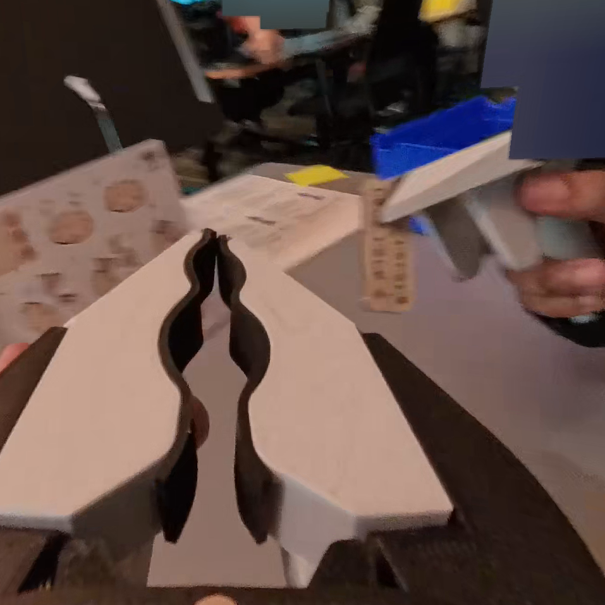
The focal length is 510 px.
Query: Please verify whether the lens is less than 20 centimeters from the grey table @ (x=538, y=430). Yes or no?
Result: No.
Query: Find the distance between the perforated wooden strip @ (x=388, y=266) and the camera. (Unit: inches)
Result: About 8.4 inches.
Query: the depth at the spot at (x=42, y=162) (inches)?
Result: About 13.9 inches.
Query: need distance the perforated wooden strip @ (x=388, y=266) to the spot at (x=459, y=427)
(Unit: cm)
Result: About 13.6 centimeters.
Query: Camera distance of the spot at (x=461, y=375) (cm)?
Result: About 38.5 centimeters.
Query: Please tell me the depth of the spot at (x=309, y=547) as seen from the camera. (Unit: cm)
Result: About 7.6 centimeters.
